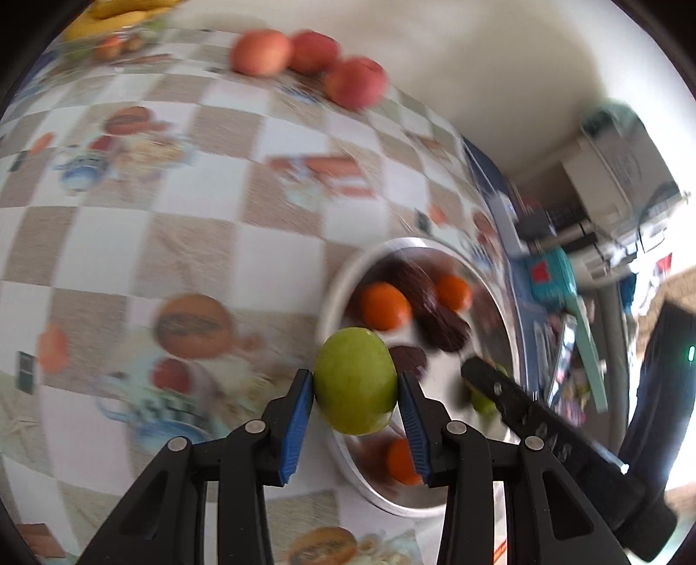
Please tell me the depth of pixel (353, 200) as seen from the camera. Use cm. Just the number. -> 22.8
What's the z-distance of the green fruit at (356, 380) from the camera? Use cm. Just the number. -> 10.3
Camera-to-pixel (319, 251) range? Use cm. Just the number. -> 20.0
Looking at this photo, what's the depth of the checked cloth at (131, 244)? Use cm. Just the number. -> 12.5
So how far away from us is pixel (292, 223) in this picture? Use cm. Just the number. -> 19.3
